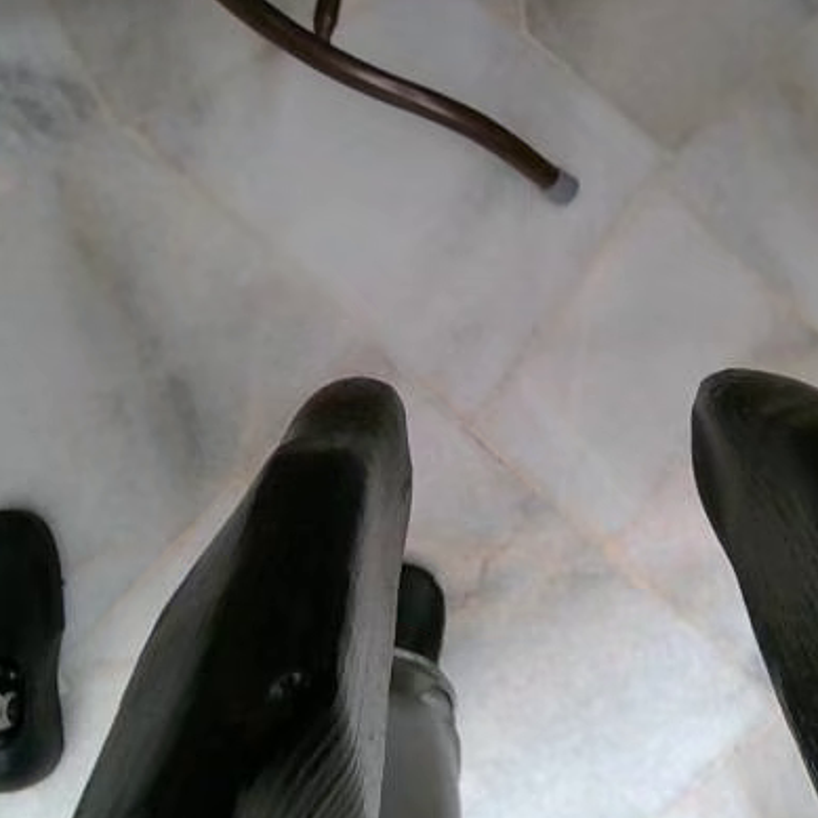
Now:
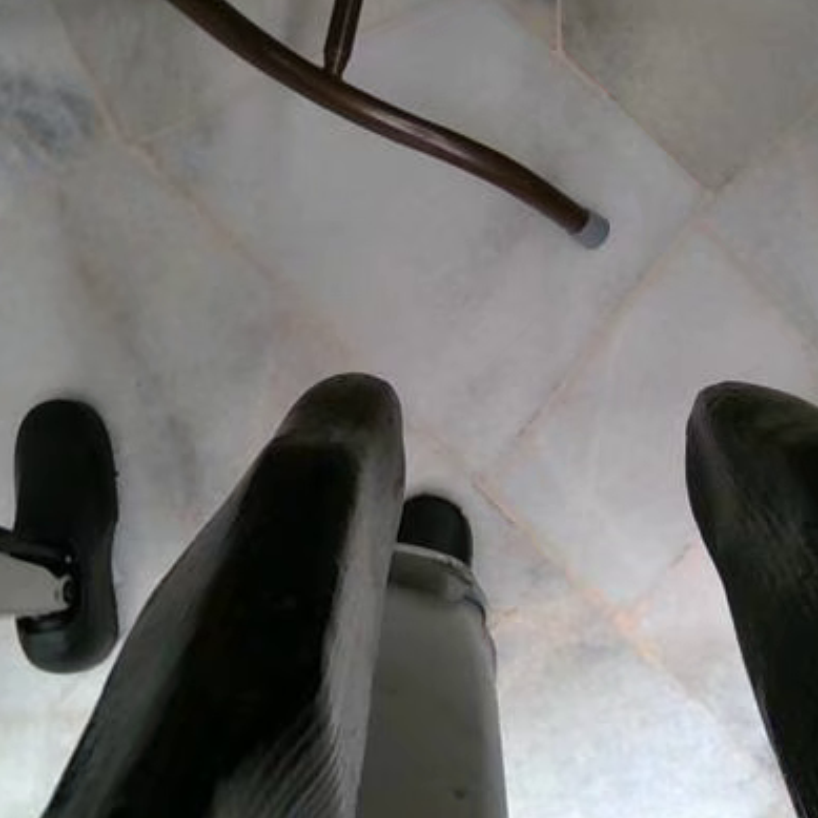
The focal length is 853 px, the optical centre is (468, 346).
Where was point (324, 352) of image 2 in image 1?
[317, 311]
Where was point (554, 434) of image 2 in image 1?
[537, 377]
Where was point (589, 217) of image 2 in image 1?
[559, 175]
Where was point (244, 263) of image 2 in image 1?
[238, 231]
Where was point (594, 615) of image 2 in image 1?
[583, 544]
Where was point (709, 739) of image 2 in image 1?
[699, 656]
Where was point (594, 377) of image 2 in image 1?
[571, 323]
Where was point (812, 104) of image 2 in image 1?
[756, 71]
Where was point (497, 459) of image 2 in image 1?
[485, 403]
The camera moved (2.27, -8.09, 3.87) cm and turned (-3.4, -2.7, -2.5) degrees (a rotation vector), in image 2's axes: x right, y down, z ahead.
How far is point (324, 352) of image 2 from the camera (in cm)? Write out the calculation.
Same point in image 1: (317, 311)
Lens distortion: small
With the camera's turn undone = (317, 311) rotated by (3.4, 2.7, 2.5) degrees = (360, 255)
Parallax in y = 255 − 352 = -97 px
Pixels from centre = 255 − 346 = -91 px
Depth = (focal length × move down − pixels from centre × move ahead) ÷ parallax = (853 × (-8.09) − (-91) × 3.87) ÷ (-97) = (-6900.77 − (-352.17)) ÷ (-97) = -6548.6 ÷ (-97) = 67.5 cm
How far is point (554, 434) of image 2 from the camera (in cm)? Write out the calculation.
Same point in image 1: (537, 377)
Lens distortion: small
With the camera's turn undone = (537, 377) rotated by (3.4, 2.7, 2.5) degrees = (577, 330)
Parallax in y = 330 − 434 = -104 px
Pixels from centre = 330 − 346 = -16 px
Depth = (focal length × move down − pixels from centre × move ahead) ÷ parallax = (853 × (-8.09) − (-16) × 3.87) ÷ (-104) = (-6900.77 − (-61.92)) ÷ (-104) = -6838.85 ÷ (-104) = 65.8 cm
